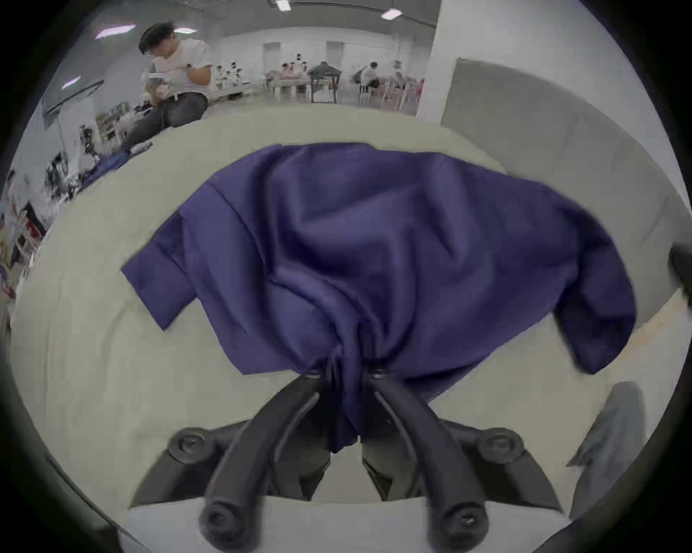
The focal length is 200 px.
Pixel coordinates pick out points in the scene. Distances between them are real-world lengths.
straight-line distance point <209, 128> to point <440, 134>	73 cm.
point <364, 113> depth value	55 cm.
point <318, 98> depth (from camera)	202 cm.
